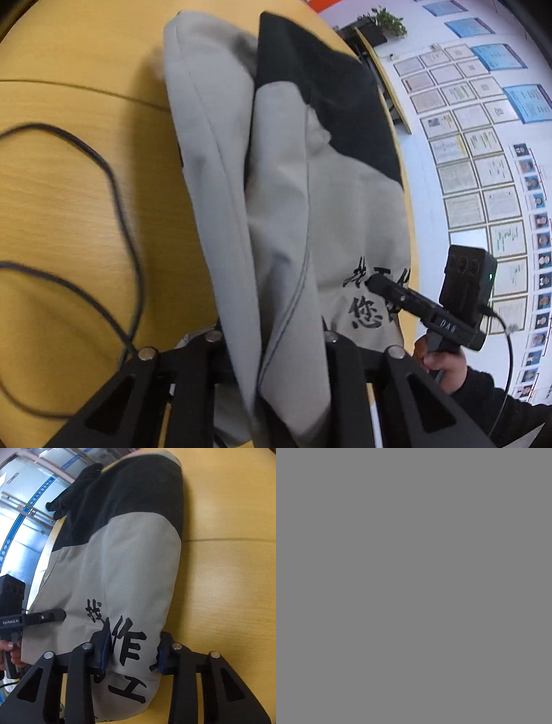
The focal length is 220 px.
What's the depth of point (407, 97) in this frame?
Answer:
The range from the camera to point (407, 97) is 162 cm.
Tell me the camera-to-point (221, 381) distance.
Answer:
Looking through the camera, point (221, 381) is about 7 cm away.
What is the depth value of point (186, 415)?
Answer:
The distance between the lens and point (186, 415) is 4 cm.
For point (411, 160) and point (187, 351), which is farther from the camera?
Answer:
Ranking point (411, 160) and point (187, 351) by depth, the farther comes out as point (411, 160).
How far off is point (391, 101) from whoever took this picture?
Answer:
Relative to the camera, point (391, 101) sits at a depth of 140 cm.
